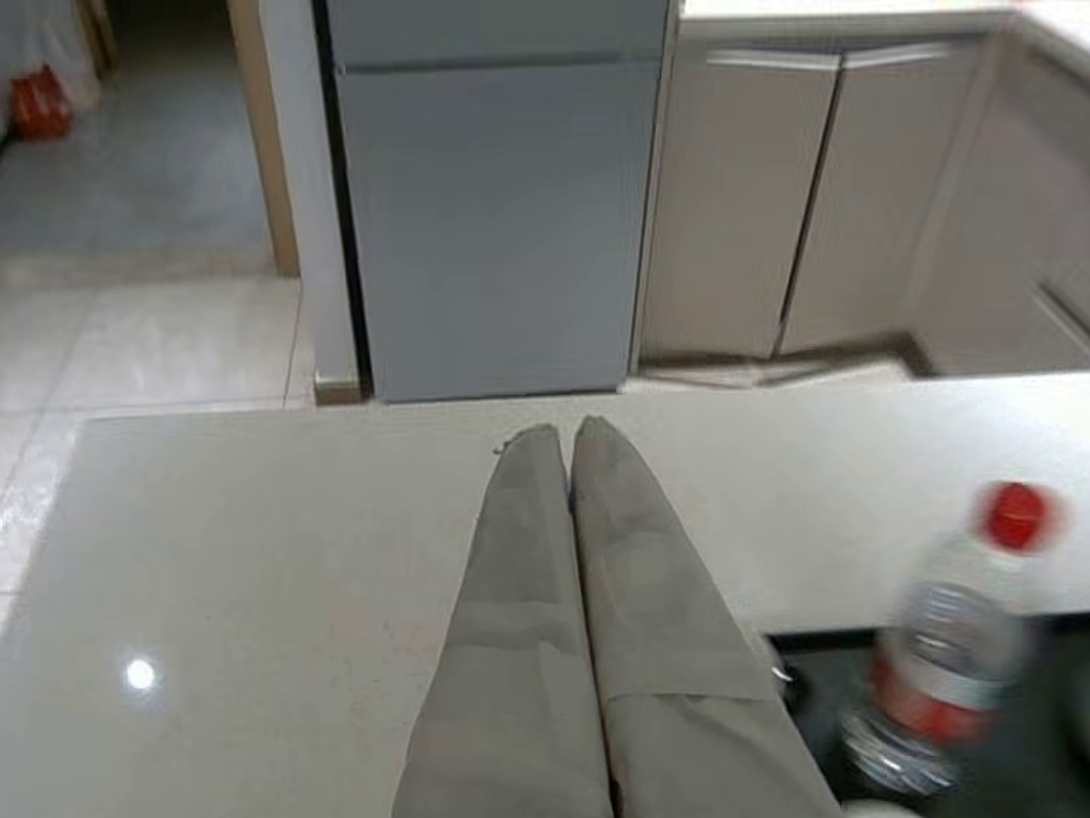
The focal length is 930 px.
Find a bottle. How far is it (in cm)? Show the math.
Pixel: (953, 646)
Edges: (904, 606), (1016, 673)
Size in pixels = √((1016 - 904)² + (673 - 606)²) = 131 px
Physical size ≈ 6.4 cm
Distance from the camera = focal length · physical size / size in pixels = 930 · 6.4 / 131 = 45.4 cm
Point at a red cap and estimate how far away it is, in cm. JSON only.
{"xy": [1017, 515], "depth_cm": 42.6}
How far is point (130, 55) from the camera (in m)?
4.394
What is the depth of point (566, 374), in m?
2.266
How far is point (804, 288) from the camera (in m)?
2.176
